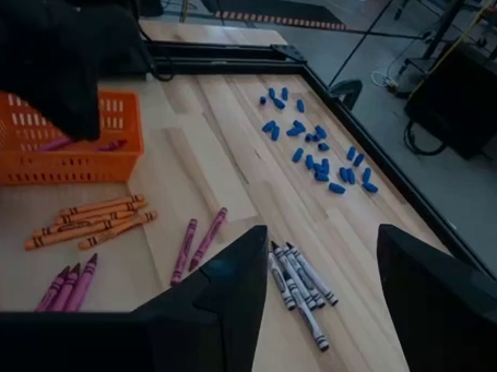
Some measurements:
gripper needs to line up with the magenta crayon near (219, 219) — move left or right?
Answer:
left
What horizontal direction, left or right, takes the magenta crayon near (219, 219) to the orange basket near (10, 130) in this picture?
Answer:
left
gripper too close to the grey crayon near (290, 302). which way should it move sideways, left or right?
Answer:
right
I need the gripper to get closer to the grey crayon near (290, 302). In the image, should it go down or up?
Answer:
down
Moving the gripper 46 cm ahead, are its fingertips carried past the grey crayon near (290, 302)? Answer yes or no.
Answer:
yes
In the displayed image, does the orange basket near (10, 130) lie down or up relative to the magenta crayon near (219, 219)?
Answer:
up
